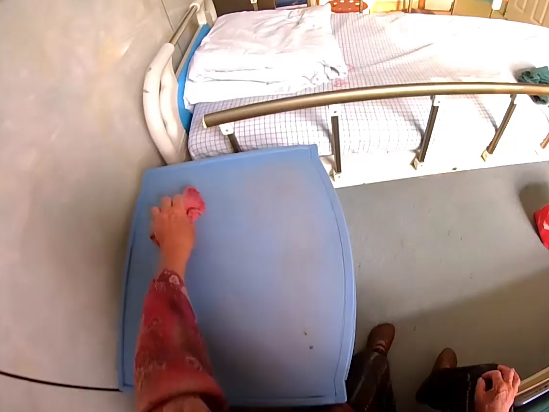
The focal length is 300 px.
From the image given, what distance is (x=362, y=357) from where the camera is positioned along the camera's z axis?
587 millimetres

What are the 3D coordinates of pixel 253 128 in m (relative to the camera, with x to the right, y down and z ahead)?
(-0.060, -0.203, 0.779)

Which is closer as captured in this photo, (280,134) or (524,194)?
(280,134)

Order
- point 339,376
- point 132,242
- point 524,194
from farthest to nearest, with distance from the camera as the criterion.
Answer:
point 524,194, point 132,242, point 339,376

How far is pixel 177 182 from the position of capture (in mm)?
608

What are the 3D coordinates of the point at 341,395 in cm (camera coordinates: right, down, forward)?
(8.1, 26.9, 35.4)

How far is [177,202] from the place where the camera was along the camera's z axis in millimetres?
536

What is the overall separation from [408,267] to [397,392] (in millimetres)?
498

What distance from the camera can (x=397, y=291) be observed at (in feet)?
3.420

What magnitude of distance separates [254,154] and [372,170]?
40.7 centimetres

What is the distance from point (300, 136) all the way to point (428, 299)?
2.535ft

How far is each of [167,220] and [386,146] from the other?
59.0cm

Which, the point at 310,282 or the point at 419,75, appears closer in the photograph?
the point at 310,282

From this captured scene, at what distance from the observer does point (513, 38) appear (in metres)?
0.887

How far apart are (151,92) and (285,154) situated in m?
0.411

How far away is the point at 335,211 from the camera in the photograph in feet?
1.666

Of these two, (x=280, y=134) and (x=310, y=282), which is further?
(x=280, y=134)

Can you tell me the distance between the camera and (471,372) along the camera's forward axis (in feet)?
1.514

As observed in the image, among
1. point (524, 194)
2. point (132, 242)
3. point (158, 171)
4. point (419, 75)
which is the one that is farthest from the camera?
point (524, 194)

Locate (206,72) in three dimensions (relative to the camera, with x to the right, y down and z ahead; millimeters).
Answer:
(-223, -398, 833)

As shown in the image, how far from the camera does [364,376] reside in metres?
0.535

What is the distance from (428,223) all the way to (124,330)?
1.156 meters

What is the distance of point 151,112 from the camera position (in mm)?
705
